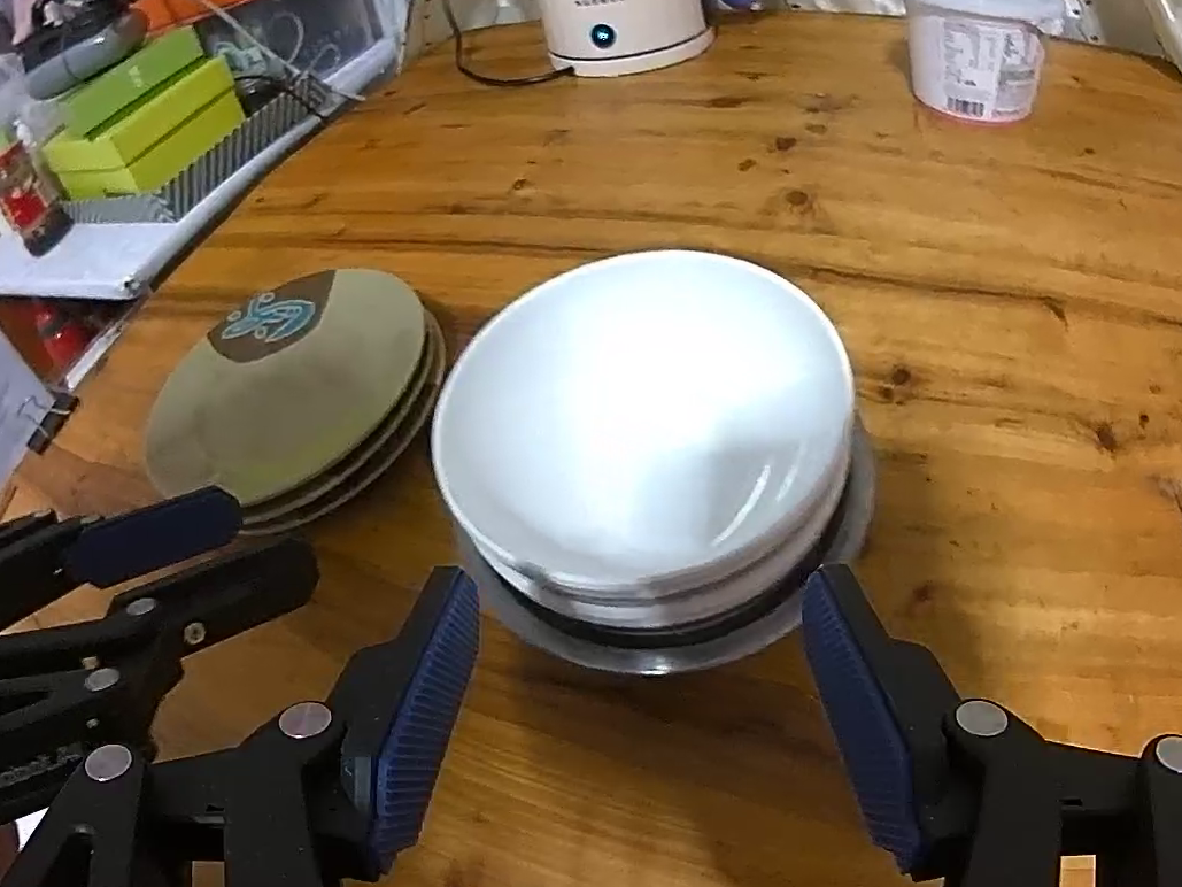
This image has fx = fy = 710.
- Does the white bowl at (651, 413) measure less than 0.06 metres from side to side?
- no
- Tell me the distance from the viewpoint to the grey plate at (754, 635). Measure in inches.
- around 6.8 inches
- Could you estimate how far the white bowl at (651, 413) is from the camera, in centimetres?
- around 21.9 centimetres
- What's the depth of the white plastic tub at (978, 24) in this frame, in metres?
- around 0.348 metres
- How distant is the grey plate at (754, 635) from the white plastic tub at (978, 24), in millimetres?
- around 380 millimetres
